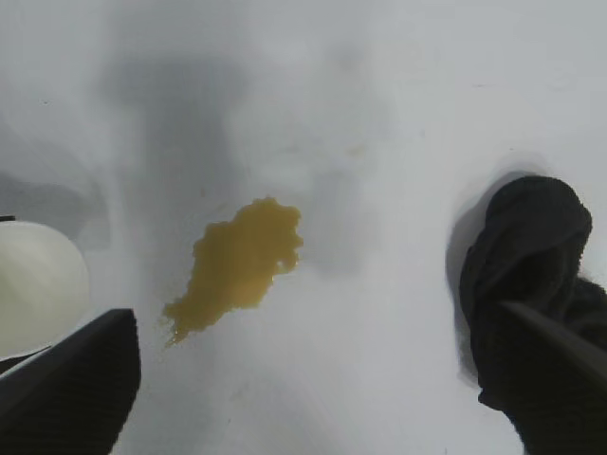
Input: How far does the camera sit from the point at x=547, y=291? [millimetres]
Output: Roughly 228 mm.
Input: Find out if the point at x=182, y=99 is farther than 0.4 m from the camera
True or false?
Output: false
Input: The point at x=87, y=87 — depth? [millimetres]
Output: Approximately 338 mm.
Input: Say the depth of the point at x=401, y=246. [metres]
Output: Around 0.278 m.
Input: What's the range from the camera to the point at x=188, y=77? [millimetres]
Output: I'd say 320 mm.
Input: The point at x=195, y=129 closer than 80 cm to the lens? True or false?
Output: true
